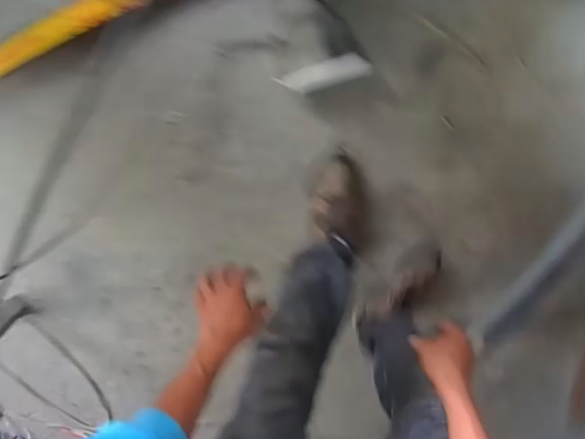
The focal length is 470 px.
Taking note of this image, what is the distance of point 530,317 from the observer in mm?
957

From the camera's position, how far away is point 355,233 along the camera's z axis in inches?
38.08

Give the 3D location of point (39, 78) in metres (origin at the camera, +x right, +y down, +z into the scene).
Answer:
(-0.561, -0.316, 0.900)

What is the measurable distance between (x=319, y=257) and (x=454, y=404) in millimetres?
383

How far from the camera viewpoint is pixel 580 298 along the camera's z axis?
0.93 meters

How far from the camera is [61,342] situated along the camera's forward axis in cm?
116.2

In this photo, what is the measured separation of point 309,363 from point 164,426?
24.6 cm

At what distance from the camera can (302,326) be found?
2.131 feet

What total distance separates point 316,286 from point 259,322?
154 millimetres

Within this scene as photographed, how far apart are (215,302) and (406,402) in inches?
11.30

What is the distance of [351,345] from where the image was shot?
3.652 ft

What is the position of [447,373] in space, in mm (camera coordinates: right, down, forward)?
(183, 177, 501)

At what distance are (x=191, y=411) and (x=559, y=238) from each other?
78.3 centimetres

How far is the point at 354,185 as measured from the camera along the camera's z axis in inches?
36.67

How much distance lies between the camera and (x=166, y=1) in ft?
2.50

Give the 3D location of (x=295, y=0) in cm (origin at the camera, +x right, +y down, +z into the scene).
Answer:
(1.4, -40.1, 79.5)

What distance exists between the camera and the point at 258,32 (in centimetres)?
81.4
